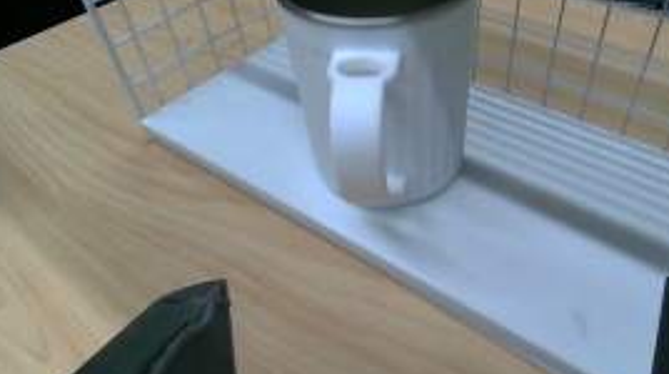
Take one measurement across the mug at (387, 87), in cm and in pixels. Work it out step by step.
Physical size: about 7.7 cm
Edge pixels: (298, 87), (468, 87)
Size in the image = 468 - 298 = 170 px
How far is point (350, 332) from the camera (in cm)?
25.3
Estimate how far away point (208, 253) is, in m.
0.289
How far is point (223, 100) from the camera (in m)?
0.351
